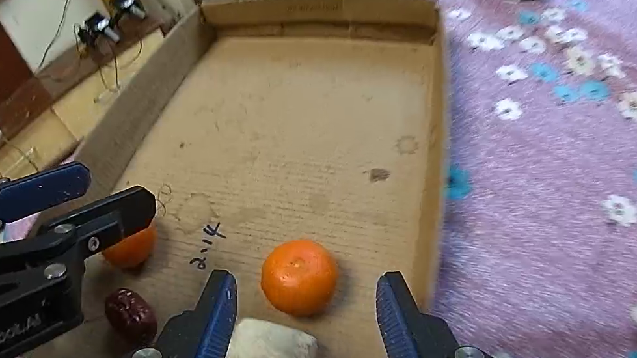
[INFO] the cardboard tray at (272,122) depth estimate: 0.259 meters
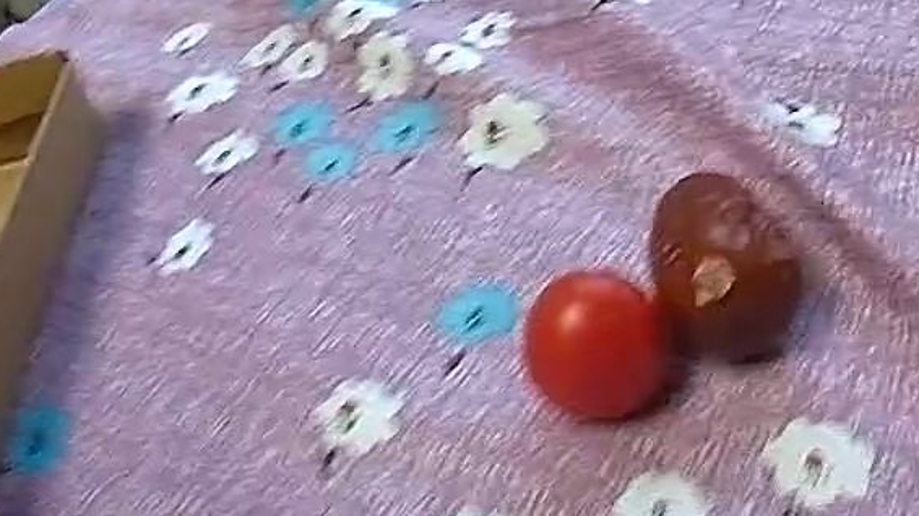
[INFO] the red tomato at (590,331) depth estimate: 0.194 meters
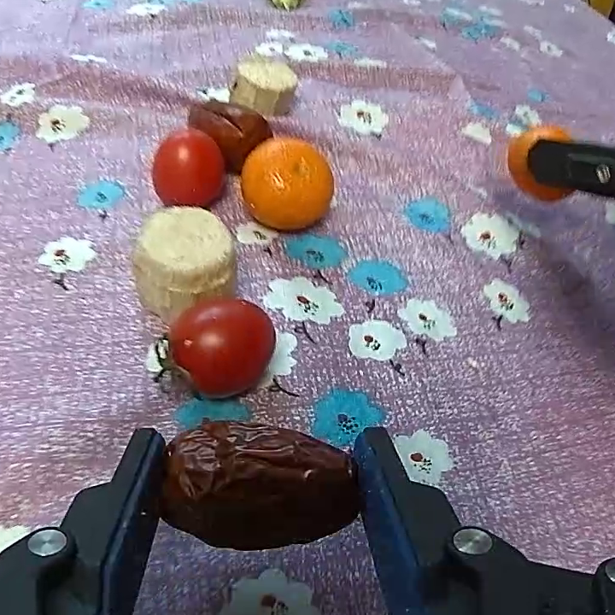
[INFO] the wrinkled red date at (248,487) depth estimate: 0.101 meters
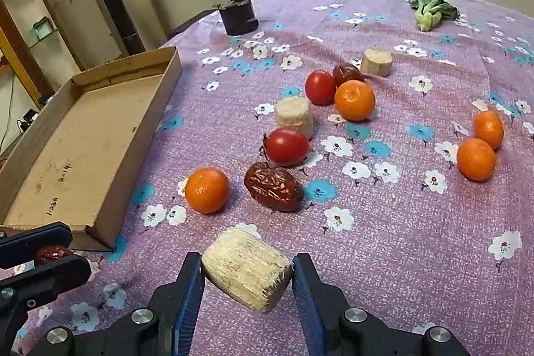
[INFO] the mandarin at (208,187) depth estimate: 0.206 meters
